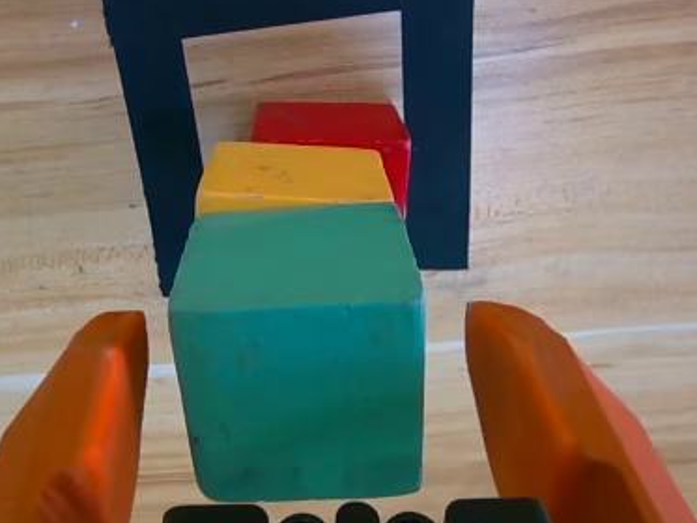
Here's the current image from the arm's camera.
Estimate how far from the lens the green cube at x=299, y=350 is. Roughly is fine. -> about 113 millimeters
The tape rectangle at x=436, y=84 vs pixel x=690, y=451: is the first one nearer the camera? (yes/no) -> yes
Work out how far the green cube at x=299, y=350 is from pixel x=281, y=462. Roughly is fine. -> about 21 millimeters
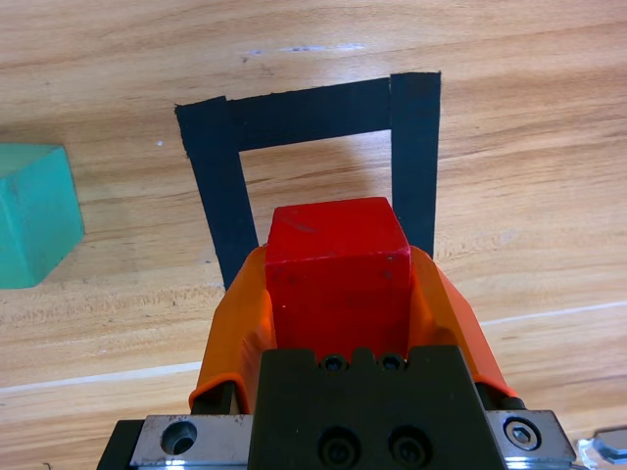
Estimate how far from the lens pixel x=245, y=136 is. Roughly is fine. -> about 153 millimeters
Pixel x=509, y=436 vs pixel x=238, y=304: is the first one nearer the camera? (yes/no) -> yes
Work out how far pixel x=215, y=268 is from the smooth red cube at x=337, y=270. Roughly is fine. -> about 87 millimeters
